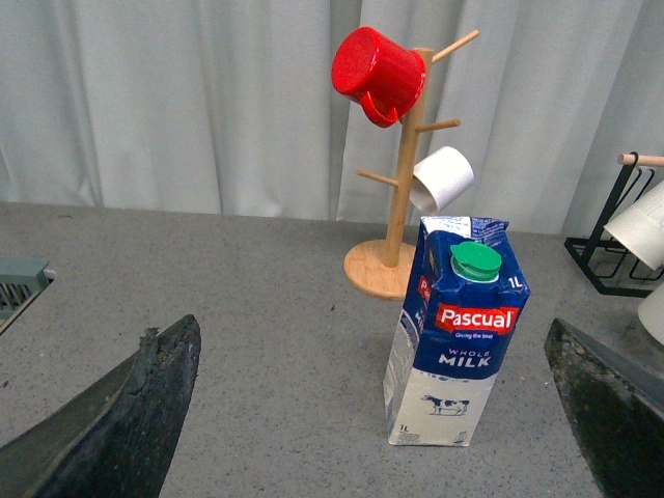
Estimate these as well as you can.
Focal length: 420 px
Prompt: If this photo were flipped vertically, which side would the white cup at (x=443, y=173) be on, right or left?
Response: Right

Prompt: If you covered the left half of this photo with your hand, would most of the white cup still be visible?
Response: Yes

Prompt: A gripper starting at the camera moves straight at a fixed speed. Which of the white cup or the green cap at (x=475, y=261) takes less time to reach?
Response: The green cap

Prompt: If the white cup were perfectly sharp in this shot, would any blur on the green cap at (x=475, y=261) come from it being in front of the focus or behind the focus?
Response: In front of the focus

